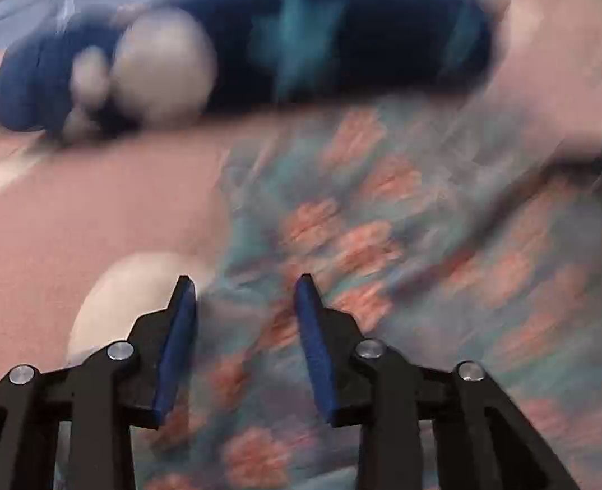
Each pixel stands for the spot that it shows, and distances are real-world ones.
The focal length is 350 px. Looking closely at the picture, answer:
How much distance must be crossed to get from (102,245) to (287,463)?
0.376 feet

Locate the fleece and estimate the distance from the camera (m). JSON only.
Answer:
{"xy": [308, 47], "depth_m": 0.159}

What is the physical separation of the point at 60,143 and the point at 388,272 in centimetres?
22.5

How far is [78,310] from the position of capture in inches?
4.55

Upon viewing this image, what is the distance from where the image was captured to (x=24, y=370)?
64 millimetres

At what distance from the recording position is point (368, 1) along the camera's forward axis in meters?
0.15

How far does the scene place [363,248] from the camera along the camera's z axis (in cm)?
12.9

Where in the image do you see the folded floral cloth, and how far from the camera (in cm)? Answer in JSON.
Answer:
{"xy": [392, 283], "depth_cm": 12.1}

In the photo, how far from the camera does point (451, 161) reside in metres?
0.15

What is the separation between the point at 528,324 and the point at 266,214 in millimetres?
122

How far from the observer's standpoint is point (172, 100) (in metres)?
0.17

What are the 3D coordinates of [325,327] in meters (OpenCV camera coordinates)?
(0.007, 0.023, 0.093)

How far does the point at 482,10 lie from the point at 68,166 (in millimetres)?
267

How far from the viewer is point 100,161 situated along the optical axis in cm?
16.5

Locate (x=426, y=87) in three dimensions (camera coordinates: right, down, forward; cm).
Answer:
(7.8, -8.9, 18.1)

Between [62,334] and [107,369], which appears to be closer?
[107,369]

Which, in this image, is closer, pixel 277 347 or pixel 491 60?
pixel 277 347

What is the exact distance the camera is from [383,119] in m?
0.17

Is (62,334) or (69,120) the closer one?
(62,334)
